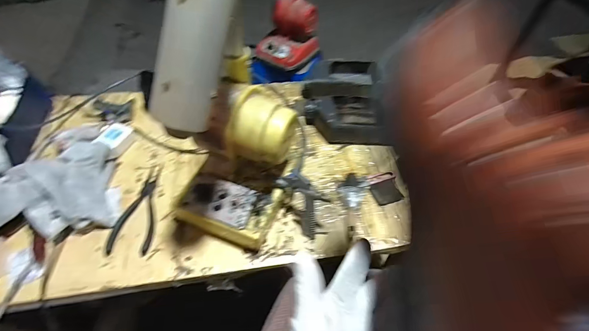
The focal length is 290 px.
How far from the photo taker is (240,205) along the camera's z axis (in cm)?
47.8

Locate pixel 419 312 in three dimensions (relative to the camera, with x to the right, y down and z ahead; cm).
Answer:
(8.4, 9.8, 19.3)

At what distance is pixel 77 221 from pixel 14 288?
0.126 metres

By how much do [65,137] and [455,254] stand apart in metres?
0.679

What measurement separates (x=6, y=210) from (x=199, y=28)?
19.23 inches

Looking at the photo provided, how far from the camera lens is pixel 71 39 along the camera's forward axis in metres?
1.747

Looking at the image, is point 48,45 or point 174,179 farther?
point 48,45

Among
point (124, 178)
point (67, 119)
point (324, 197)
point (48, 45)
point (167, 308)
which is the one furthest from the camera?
point (48, 45)

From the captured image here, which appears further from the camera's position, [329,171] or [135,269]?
[329,171]

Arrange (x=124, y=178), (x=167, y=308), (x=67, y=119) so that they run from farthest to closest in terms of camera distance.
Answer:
(x=167, y=308)
(x=67, y=119)
(x=124, y=178)

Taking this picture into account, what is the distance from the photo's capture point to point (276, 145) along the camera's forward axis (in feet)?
1.411

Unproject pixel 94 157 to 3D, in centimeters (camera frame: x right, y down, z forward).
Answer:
(-38.1, -1.5, 55.3)

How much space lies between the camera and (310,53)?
1135mm

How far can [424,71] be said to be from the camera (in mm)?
216

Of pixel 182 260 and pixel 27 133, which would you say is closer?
pixel 182 260

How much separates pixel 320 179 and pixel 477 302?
1.487 ft

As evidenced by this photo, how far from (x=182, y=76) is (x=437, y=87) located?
0.233 m

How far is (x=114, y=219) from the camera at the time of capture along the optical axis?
529 millimetres

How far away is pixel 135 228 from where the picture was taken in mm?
527

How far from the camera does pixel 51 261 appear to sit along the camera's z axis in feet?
1.583

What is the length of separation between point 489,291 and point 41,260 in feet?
2.043

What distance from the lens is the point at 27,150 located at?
0.596 m

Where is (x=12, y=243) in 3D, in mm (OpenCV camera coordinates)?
(-481, 133, 494)
